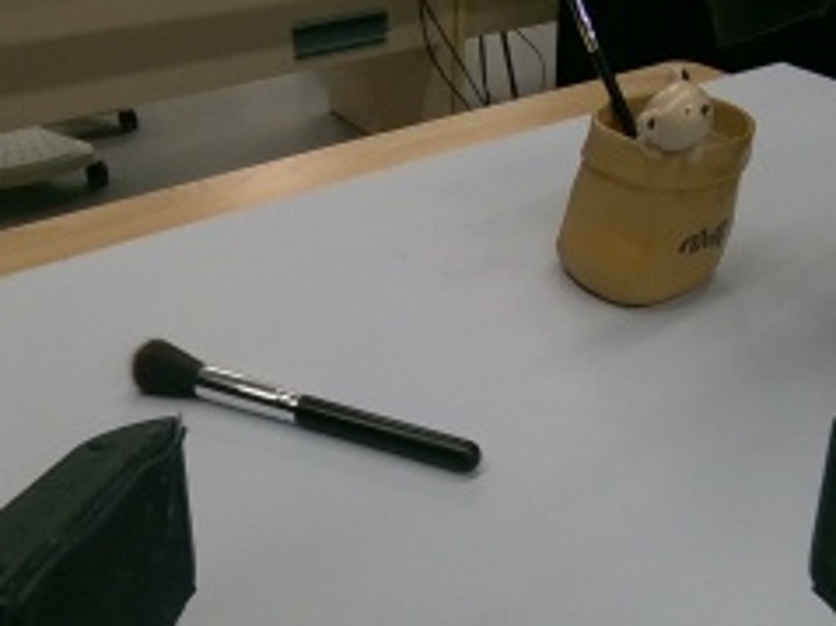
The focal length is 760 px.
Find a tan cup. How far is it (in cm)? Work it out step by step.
Location: (648, 222)
Endpoints: (579, 177), (730, 219)
Size in pixels = sqrt((730 - 579)^2 + (219 - 177)^2) = 157 px
Real size ≈ 7.3 cm
Distance from the camera = focal length * real size / size in pixels = 760 * 7.3 / 157 = 35.3 cm
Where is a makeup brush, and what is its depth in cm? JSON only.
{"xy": [173, 375], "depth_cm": 30.8}
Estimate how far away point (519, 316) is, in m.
0.361
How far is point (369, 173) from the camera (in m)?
0.520
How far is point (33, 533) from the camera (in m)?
0.067
